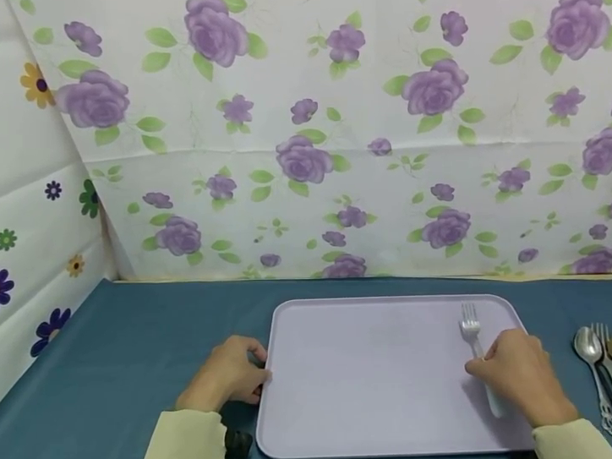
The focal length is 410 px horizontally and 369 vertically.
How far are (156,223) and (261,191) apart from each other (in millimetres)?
187

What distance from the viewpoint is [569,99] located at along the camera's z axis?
1.777 feet

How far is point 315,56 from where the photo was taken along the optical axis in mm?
523

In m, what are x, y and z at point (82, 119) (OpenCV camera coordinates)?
(-0.288, -0.158, 0.558)

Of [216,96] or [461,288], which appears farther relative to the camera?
[461,288]

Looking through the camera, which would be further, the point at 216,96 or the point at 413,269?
the point at 413,269

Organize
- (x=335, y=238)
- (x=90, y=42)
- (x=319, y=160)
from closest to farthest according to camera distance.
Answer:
(x=90, y=42) → (x=319, y=160) → (x=335, y=238)

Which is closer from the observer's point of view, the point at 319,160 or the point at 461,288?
the point at 319,160

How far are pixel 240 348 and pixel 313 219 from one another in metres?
0.261

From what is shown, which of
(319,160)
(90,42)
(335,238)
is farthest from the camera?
(335,238)

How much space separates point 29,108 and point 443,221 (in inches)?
23.50

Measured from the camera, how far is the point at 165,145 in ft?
2.001

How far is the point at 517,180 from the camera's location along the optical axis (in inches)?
24.38

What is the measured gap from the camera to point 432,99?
551 mm

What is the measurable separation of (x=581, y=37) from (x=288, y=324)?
586mm

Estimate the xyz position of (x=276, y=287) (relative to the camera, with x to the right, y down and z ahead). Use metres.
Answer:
(-0.051, 0.113, 0.738)

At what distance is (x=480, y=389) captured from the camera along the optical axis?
1.694ft

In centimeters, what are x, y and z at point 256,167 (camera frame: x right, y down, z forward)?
(-7.3, -10.2, 62.4)

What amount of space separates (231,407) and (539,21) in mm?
647

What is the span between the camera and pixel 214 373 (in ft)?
1.479

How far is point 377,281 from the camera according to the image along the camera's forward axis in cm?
74.2

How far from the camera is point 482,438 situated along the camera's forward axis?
468mm

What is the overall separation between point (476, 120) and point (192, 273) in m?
0.544
